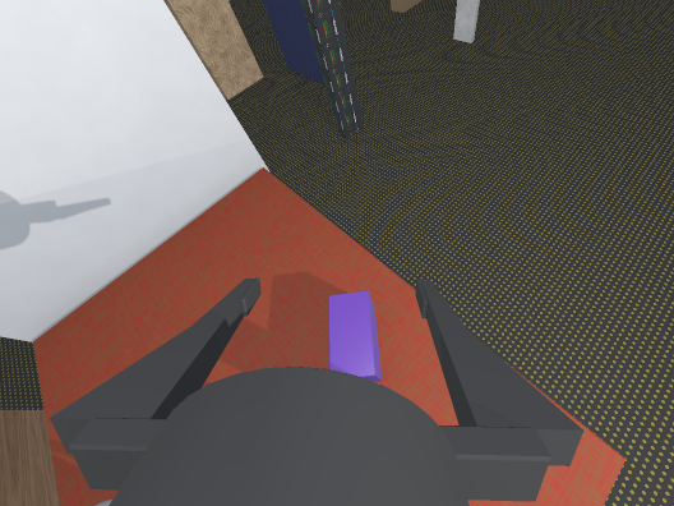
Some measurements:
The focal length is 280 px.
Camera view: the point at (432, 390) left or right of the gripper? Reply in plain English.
My answer: right.
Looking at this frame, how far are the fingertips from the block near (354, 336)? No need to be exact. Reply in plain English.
25 centimeters from the fingertips.
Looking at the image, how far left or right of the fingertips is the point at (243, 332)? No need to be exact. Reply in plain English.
Probably 17 centimeters to the left.
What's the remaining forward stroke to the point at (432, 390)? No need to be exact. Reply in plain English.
Approx. 16 centimeters.
